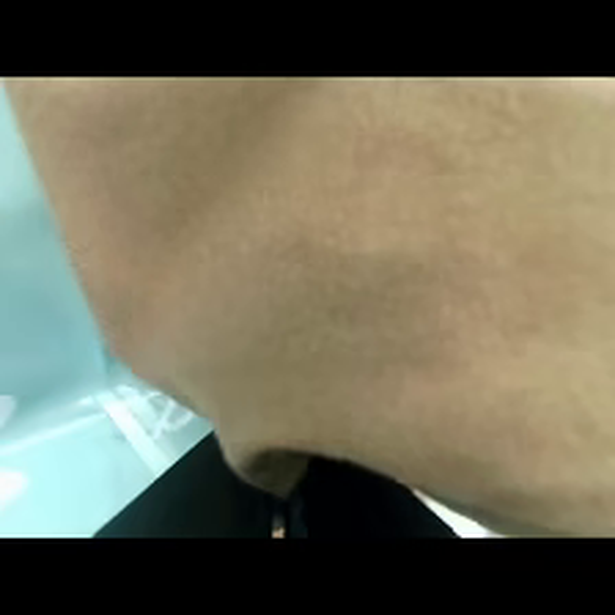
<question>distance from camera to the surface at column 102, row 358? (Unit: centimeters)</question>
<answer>15.4</answer>
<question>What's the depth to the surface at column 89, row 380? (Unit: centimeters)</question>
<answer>15.3</answer>
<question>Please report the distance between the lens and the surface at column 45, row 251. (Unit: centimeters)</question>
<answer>13.4</answer>
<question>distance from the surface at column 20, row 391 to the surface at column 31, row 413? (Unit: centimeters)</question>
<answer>0.7</answer>
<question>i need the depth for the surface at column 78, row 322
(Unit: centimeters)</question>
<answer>14.5</answer>
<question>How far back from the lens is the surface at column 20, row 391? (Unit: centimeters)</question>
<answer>14.2</answer>
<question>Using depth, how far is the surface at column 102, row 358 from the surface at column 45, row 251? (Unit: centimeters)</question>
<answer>3.1</answer>
